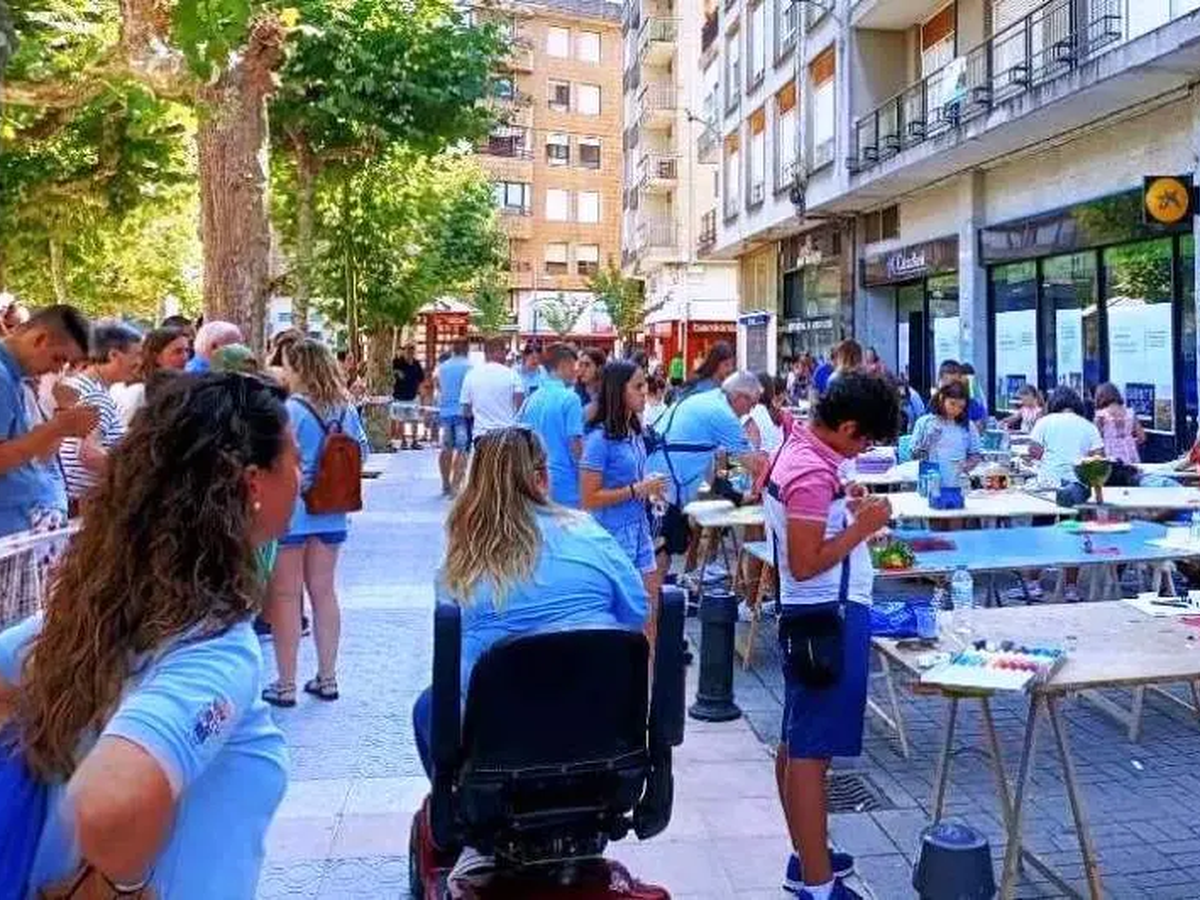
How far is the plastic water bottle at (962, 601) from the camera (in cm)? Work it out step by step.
Edge pixels: (960, 569), (964, 642)
True span: about 31.3 cm
Span in the image = sqrt((964 - 960)^2 + (642 - 569)^2) = 73 px
Focal length: about 1280 px
Distance = focal length * true span / span in the image = 1280 * 31.3 / 73 = 548.8 cm
